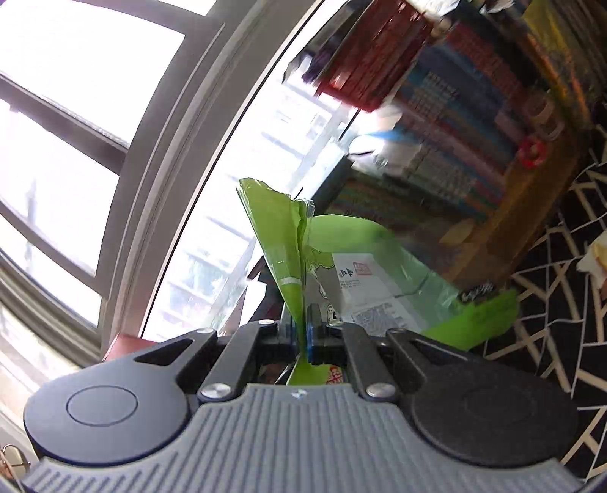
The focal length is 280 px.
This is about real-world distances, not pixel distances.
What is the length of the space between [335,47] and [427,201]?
0.840 feet

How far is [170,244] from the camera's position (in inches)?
21.83

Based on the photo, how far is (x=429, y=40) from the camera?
0.917 ft

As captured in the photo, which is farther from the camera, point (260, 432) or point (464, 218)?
point (464, 218)

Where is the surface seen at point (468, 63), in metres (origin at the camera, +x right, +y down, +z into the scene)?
(0.229, -0.245, 0.277)

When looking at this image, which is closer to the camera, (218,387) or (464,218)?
(218,387)

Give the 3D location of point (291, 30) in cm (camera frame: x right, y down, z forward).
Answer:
(-1.6, -35.8, 37.7)

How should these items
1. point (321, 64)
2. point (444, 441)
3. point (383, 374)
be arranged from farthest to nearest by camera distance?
point (321, 64), point (383, 374), point (444, 441)

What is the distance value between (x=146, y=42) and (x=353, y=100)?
41.0cm

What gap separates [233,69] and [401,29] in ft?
0.914

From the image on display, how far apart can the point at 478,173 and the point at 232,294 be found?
627mm

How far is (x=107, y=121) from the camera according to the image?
44.2 cm

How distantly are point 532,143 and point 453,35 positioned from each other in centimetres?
19.3

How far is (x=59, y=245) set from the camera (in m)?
0.536

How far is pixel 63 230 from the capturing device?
21.83 inches

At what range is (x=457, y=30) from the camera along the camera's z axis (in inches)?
9.96

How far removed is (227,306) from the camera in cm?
73.8

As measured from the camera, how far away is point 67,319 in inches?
27.85

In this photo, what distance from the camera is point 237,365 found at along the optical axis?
0.066 m

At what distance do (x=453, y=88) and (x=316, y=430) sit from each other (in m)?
0.406

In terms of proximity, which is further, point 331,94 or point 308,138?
point 308,138

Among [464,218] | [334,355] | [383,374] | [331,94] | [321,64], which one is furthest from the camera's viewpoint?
[464,218]

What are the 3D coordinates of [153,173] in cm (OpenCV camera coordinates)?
(-27.0, -12.8, 45.8)
